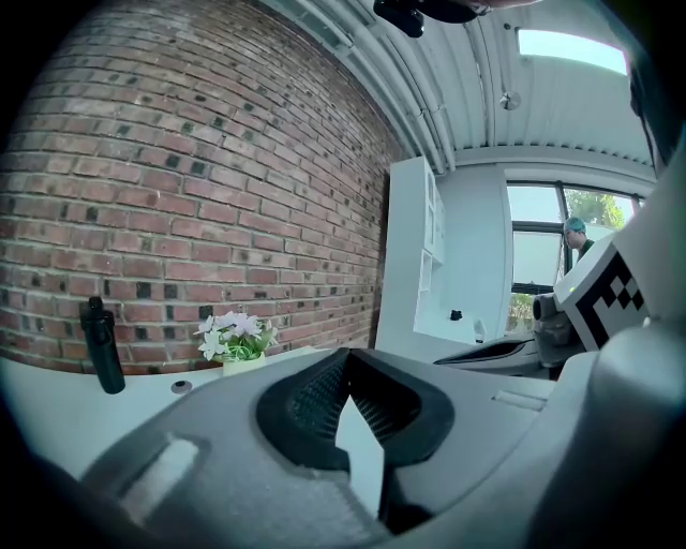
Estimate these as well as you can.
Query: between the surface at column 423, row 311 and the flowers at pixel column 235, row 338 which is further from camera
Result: The surface at column 423, row 311
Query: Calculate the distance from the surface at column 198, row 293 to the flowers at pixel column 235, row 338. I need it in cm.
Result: 17.5 cm
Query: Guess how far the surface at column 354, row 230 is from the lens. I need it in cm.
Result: 86.9 cm
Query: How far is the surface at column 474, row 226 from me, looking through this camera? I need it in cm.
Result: 161.3 cm
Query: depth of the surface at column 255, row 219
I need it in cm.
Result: 46.9 cm
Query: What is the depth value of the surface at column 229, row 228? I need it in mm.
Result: 412 mm
